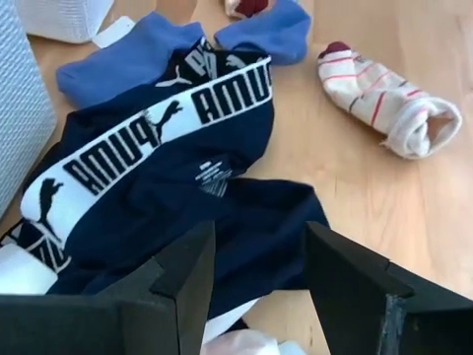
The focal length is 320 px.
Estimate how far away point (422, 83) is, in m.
0.309
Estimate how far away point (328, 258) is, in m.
0.081
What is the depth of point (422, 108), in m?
0.233
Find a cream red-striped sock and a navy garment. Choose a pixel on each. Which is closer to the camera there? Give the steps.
Cream red-striped sock: at (410, 114), depth ~ 23.6 cm
Navy garment: at (132, 178), depth ~ 19.2 cm
Compare the depths: 19.2 < 23.6
Closer: navy garment
